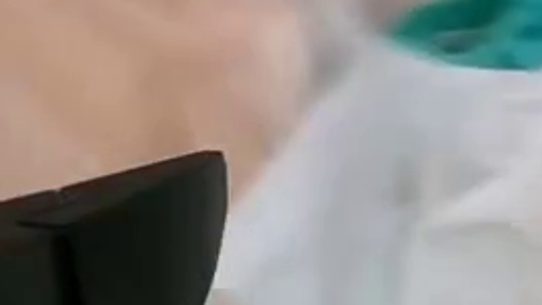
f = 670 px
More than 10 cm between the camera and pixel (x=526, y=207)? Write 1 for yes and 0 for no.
1
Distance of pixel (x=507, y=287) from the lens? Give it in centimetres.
17.2 cm
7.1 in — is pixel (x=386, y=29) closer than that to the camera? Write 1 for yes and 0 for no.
0
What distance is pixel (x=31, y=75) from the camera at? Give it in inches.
13.8 in
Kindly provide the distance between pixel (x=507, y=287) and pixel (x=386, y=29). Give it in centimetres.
17.6 cm
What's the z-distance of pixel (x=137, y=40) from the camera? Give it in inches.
13.5 in
